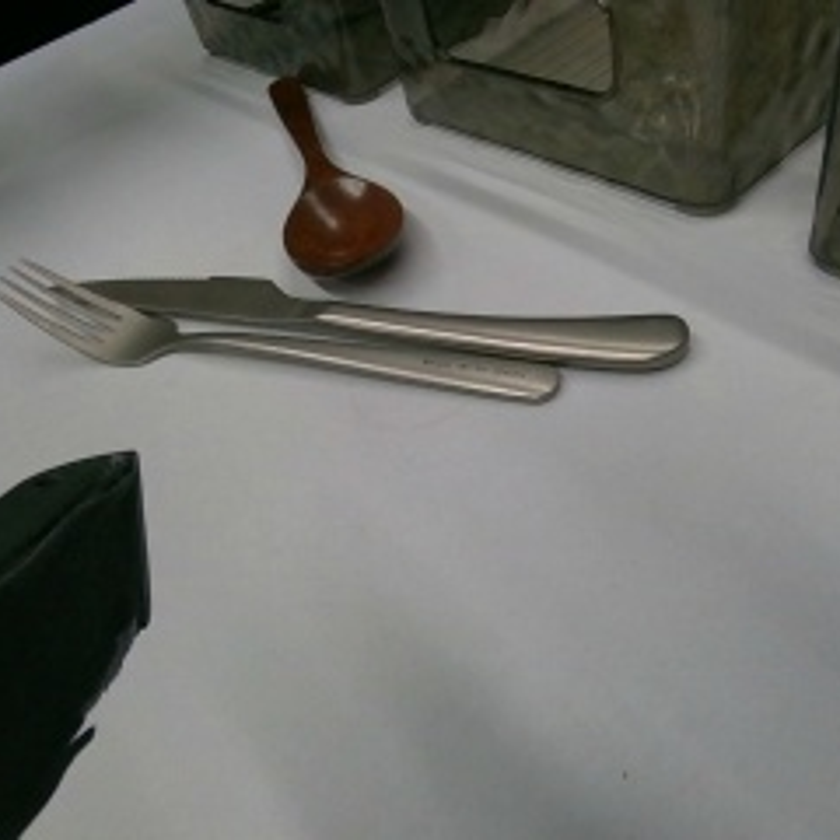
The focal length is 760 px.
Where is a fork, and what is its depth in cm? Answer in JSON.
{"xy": [124, 337], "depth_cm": 25.7}
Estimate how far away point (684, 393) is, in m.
0.19
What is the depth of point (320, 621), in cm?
17.3
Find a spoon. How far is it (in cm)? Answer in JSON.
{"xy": [344, 218], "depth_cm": 24.5}
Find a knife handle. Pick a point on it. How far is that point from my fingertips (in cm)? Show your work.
Where the fingertips would meet: pixel (490, 464), depth ≈ 11.2 cm
Knife handle: pixel (617, 341), depth ≈ 20.1 cm
Ahead = object depth − fingertip depth = 20.1 − 11.2 = 8.9 cm
Right of the fingertips ≈ 4.1 cm
Down from the fingertips ≈ -2.7 cm
Distance = √(ahead² + right² + down²) = √(8.9² + 4.1² + (-2.7)²) = 10.2 cm
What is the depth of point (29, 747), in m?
0.07
